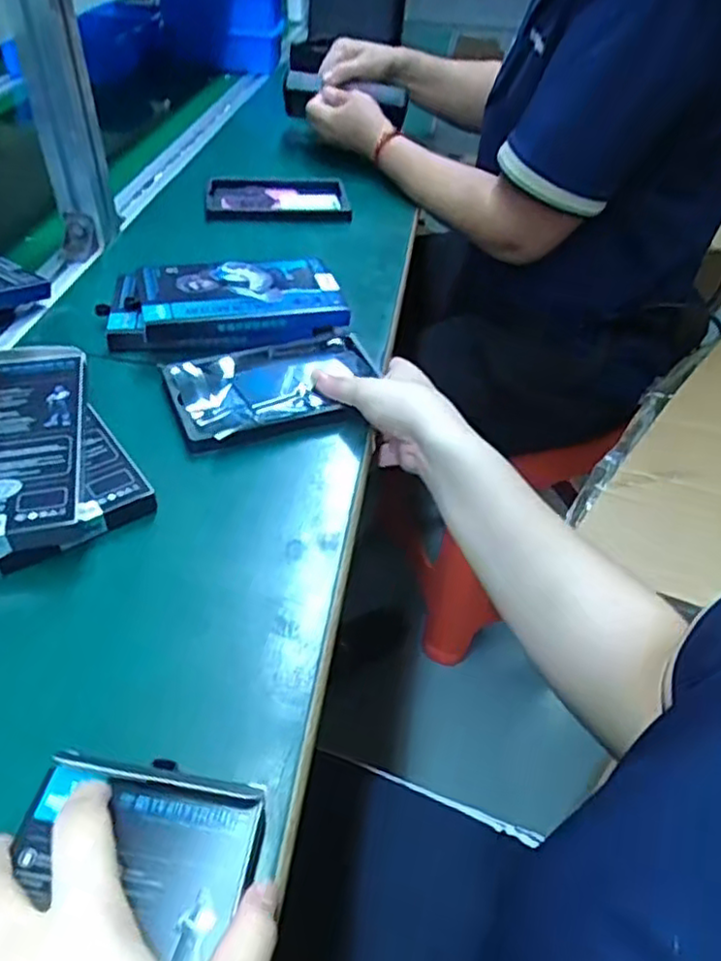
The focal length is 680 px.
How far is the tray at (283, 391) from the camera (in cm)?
51.7
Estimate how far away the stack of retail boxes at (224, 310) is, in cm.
58.6
